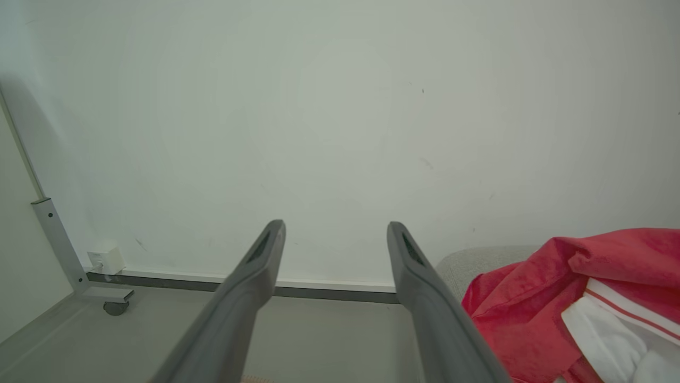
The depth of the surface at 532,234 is 0.650 metres.
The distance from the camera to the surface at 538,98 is 0.530 metres.
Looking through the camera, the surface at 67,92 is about 0.681 metres away.
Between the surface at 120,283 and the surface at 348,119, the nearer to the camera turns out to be the surface at 348,119.
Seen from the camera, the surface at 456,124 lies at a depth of 0.577 metres.
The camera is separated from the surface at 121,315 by 0.793 metres.
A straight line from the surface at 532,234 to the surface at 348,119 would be 0.551 metres long.
